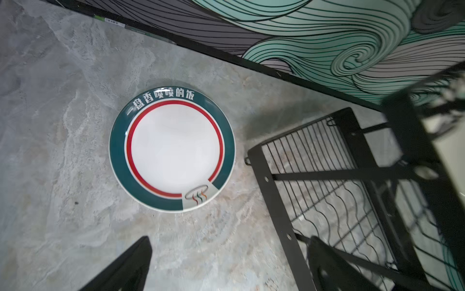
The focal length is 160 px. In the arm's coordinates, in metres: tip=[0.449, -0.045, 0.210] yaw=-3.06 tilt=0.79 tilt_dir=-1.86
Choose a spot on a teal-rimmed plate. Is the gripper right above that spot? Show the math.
Teal-rimmed plate: pixel (174, 148)
Going straight down, the gripper lands at: (191, 211)
Gap right in the picture ≈ -0.032 m
Gap up in the picture ≈ 0.098 m
Picture right, in the arm's axes = (cos(yaw), sin(yaw)) = (cos(-3.06), sin(-3.06)) = (-0.997, -0.082)
Picture up, in the arm's axes = (-sin(yaw), cos(yaw)) = (0.082, -0.997)
Move = gap right * picture right + gap up * picture up = -0.032 * (-0.997, -0.082) + 0.098 * (0.082, -0.997) = (0.040, -0.095) m
Goal = tip + move = (0.449, -0.045) + (0.040, -0.095) = (0.489, -0.140) m
Distance to move = sqrt(0.040^2 + (-0.095)^2) = 0.103 m
Lined up (within 0.02 m)? 0.103 >= 0.02, so no
